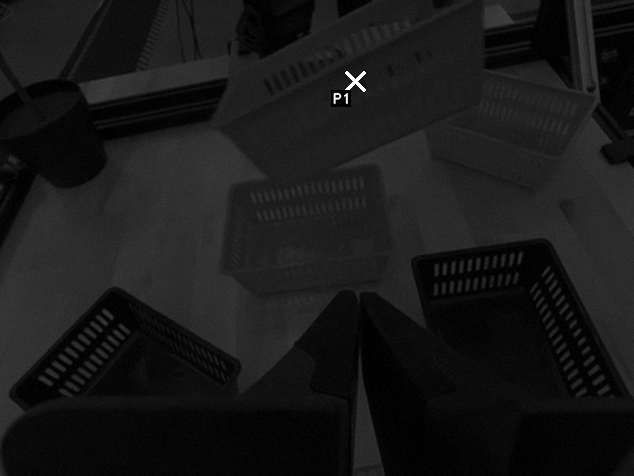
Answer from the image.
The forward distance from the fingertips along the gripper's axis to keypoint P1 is 12.9 cm.
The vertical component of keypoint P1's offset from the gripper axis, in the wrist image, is 5.8 cm up.
